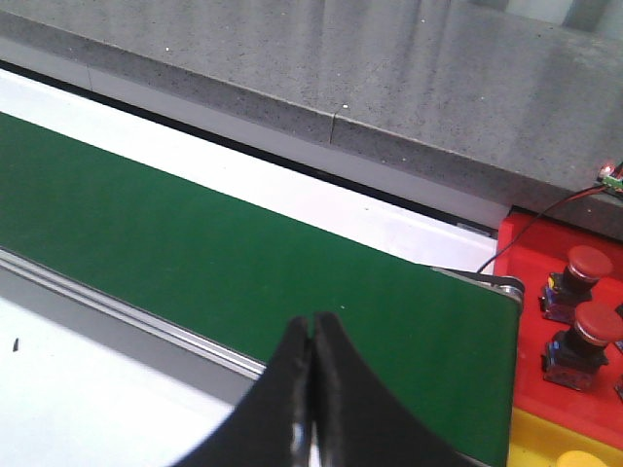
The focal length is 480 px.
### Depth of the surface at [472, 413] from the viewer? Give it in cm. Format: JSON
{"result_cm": 31.7}

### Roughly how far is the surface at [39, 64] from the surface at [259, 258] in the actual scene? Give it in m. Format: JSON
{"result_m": 0.505}

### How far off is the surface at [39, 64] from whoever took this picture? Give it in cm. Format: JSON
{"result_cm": 67.7}

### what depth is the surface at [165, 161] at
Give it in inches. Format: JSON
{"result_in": 23.4}

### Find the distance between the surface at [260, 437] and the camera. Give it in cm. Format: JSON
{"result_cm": 6.8}

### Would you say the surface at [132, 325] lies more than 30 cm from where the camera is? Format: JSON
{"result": true}

